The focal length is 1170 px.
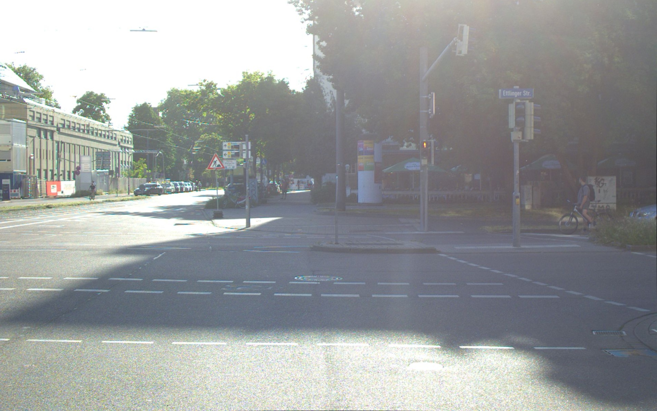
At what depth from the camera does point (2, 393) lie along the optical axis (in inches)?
340

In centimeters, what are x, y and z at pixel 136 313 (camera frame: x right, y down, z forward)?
(-227, 134, 1402)

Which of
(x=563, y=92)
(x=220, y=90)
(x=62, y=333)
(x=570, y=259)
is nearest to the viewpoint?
(x=62, y=333)

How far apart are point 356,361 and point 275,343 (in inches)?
52.5

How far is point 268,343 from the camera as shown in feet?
38.1

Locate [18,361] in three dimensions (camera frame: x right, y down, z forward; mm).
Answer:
(-2693, 1388, 10263)

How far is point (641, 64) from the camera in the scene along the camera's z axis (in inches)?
1657

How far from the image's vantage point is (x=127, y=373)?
9.61 m

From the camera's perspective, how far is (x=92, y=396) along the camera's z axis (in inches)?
344

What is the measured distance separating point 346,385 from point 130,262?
1283cm

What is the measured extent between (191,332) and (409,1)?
36.4m

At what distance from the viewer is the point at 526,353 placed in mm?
11182

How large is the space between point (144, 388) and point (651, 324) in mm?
6884

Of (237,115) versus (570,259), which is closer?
(570,259)

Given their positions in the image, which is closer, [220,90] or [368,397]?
[368,397]

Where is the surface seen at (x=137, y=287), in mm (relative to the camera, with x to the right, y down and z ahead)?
(-2742, 1248, 17046)

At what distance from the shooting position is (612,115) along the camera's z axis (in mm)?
48145

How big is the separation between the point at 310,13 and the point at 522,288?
118 feet

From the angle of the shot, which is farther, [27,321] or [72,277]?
[72,277]

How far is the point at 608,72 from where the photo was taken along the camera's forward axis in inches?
1666

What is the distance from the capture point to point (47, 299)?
15376 millimetres

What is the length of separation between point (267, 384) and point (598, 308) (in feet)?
23.6

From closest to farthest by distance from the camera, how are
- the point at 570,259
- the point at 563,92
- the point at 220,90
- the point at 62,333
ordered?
the point at 62,333 → the point at 570,259 → the point at 563,92 → the point at 220,90
